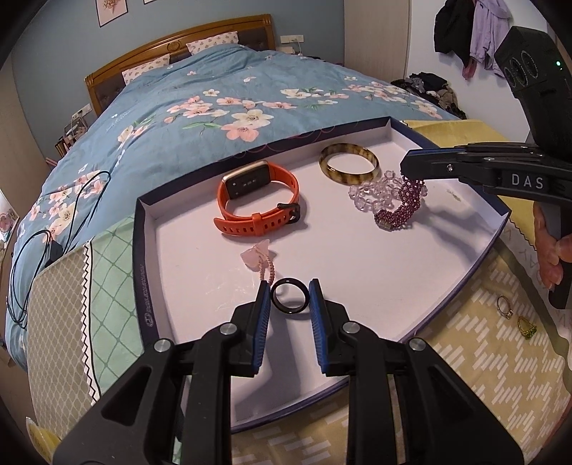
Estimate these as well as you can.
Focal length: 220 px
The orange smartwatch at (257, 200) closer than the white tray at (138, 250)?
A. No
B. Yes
A

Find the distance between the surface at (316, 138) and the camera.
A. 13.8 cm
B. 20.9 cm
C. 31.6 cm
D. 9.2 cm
B

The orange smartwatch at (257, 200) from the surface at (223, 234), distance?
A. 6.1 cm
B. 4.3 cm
B

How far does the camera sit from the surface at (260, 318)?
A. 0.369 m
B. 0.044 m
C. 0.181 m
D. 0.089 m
D

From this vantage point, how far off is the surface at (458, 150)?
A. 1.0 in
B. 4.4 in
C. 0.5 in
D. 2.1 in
B

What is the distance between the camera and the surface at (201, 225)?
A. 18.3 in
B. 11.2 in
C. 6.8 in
C

